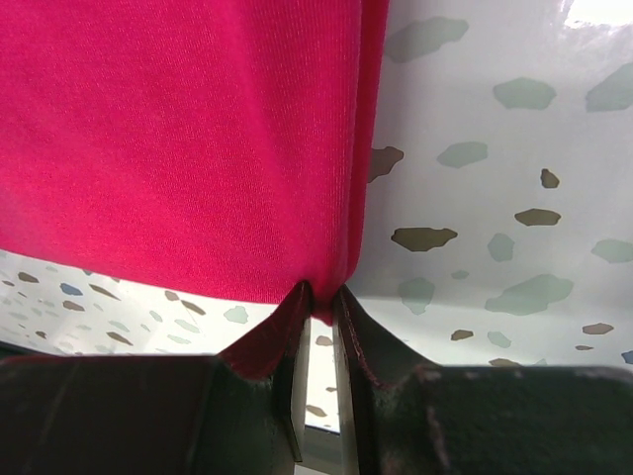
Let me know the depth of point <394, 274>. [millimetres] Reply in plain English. Along the camera's viewing axis, point <394, 274> is 135 mm out.
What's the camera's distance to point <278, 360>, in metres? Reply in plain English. Measured from the camera, point <278, 360> is 0.075 m away.
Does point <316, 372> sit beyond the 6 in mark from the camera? yes
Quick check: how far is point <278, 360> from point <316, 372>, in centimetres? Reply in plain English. A straight line from point <278, 360> to point <316, 372> would be 14.9 cm long.
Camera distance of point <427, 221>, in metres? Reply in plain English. The camera is separated from point <427, 221> by 0.113 m.
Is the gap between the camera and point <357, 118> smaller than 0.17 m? yes
